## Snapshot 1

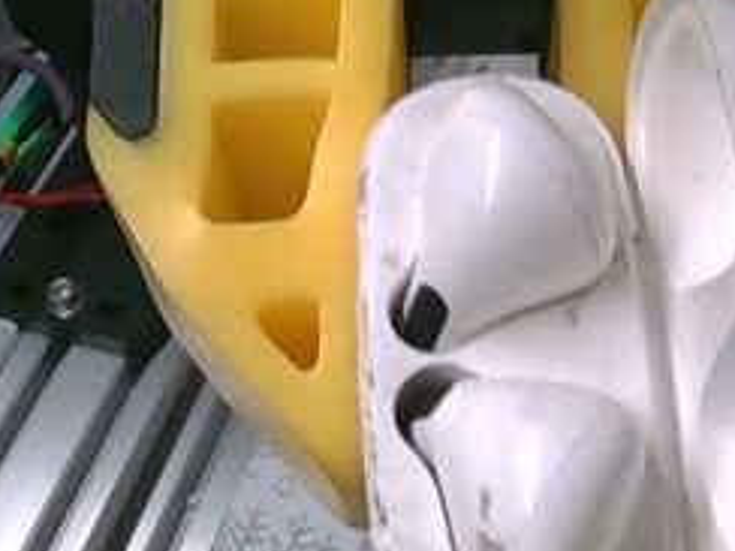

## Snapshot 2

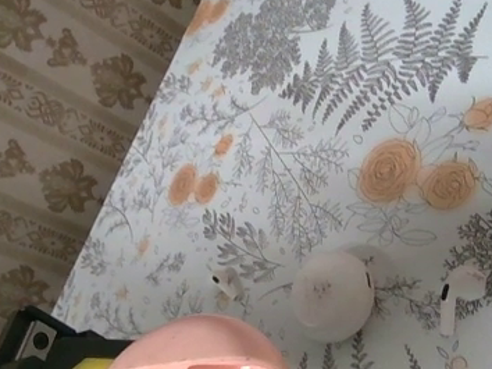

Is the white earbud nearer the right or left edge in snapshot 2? Right
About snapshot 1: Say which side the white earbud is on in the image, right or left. Right
